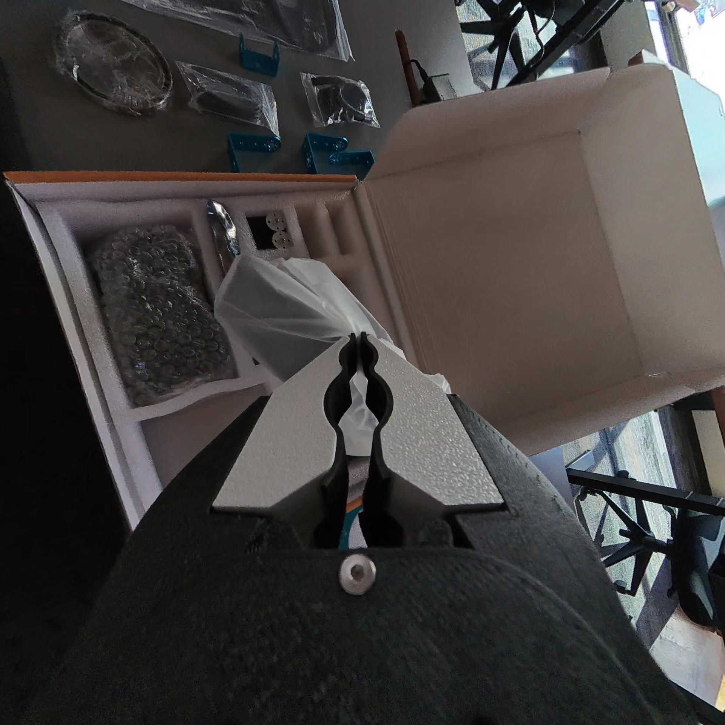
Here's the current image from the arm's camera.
### Which is nearer to us in this shot, the surface at (466, 215) or the surface at (29, 407)?
surface at (29, 407)

### what is distance of the surface at (498, 131) to the camera
(in centimetres) Digits only.
33.3

### Judge whether the surface at (590, 463) lies more than 400 cm away from the camera. Yes or no?
no

